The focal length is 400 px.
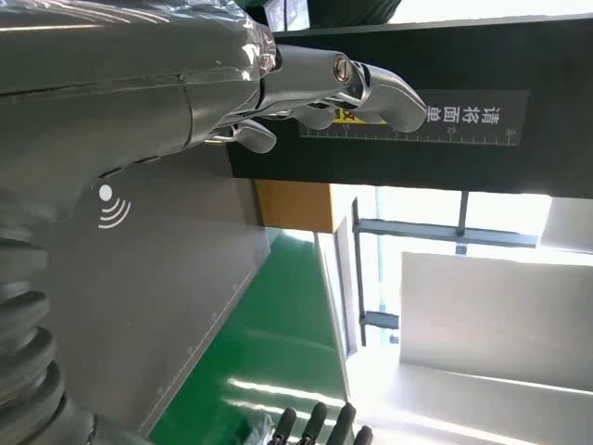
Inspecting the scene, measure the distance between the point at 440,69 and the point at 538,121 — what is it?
90 millimetres

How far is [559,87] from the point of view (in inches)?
11.56

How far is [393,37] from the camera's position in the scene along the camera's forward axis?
32.5cm

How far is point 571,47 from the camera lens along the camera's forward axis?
0.280 meters

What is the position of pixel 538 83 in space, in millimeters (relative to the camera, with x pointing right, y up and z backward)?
(189, 108, -298)

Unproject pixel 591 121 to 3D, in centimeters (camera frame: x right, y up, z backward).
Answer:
(23.1, 7.9, -29.5)

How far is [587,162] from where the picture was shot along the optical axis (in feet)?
1.016

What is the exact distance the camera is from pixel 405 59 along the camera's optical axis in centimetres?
32.7

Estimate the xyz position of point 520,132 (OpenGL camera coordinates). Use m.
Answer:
(0.186, 0.075, -0.318)

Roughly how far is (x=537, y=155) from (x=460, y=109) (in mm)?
75

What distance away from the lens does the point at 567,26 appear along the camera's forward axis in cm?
27.6

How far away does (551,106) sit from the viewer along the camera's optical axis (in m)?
0.301

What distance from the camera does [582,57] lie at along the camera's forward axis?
280 mm

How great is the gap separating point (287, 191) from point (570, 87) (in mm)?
322

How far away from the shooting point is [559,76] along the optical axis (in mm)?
290
